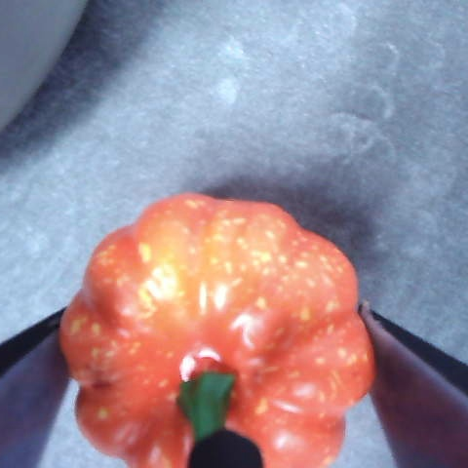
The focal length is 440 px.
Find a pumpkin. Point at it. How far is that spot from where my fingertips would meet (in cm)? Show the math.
Where the fingertips would meet: pixel (217, 317), depth ≈ 13.4 cm
Pumpkin: pixel (215, 326), depth ≈ 9.9 cm
Ahead = object depth − fingertip depth = 9.9 − 13.4 = -3.5 cm
Right of the fingertips ≈ 0.0 cm
Down from the fingertips ≈ -0.5 cm
Straight-line distance = √(ahead² + right² + down²) = √((-3.5)² + 0.0² + (-0.5)²) = 3.5 cm
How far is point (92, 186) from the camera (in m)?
0.161
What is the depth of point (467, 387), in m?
0.088
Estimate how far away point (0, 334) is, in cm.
16.3
